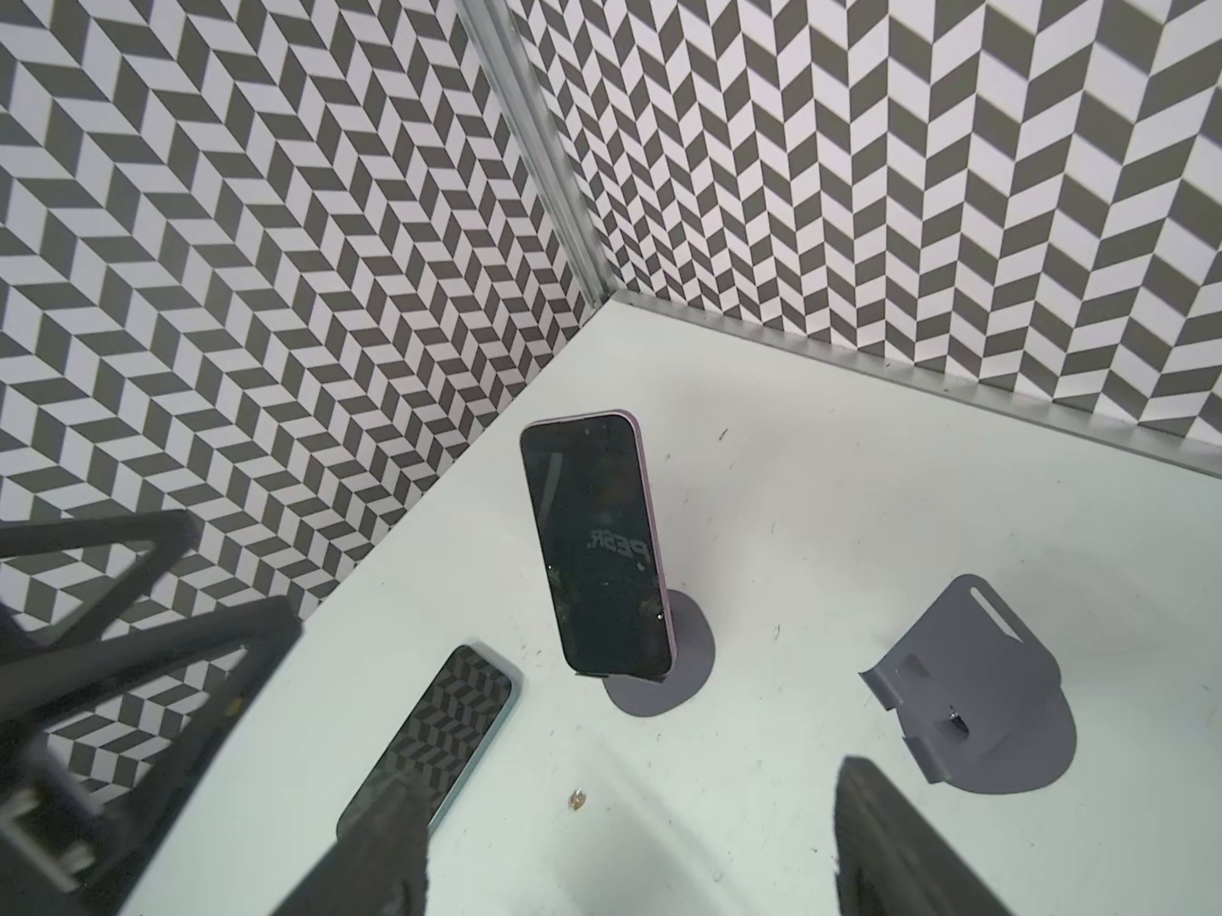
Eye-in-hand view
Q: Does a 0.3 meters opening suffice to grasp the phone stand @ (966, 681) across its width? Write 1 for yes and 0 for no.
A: 1
